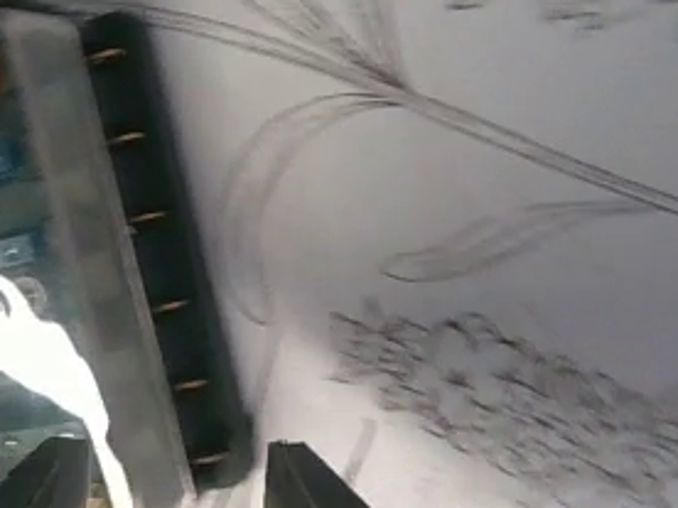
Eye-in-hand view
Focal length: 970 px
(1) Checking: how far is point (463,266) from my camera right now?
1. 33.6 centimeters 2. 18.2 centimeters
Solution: 2. 18.2 centimeters
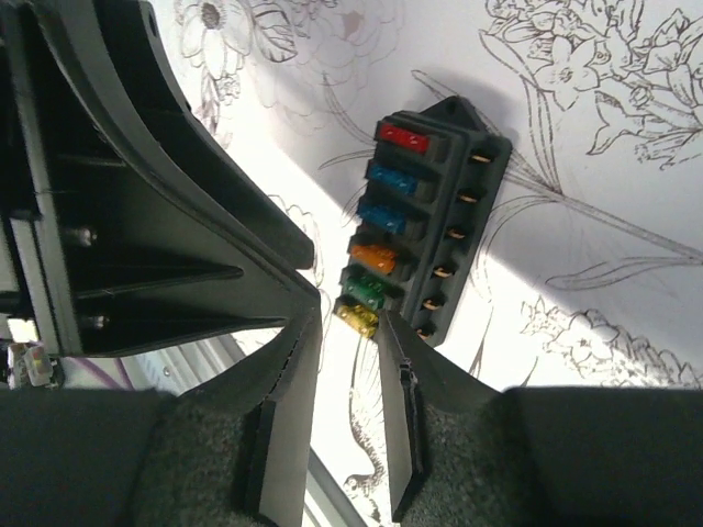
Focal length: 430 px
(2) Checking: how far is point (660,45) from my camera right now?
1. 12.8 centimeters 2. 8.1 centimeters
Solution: 1. 12.8 centimeters
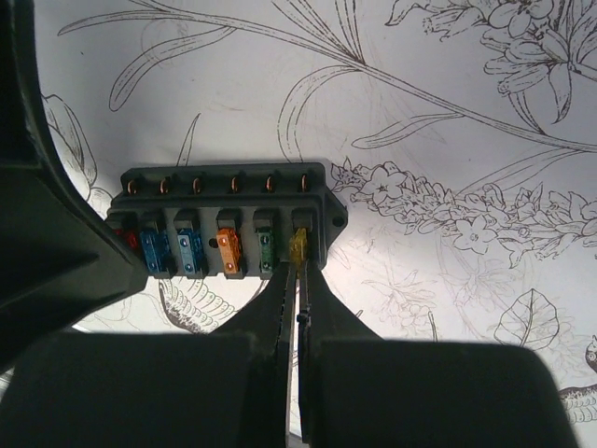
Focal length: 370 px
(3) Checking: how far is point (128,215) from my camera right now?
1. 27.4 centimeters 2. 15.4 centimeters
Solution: 2. 15.4 centimeters
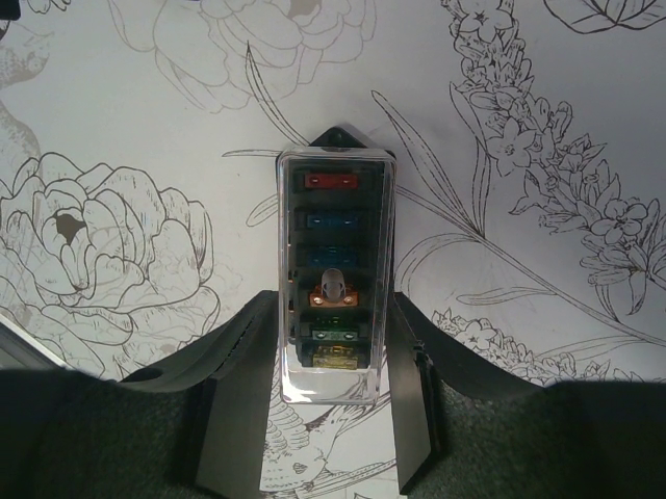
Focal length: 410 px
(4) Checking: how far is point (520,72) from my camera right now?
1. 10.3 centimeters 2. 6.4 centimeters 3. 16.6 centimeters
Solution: 3. 16.6 centimeters
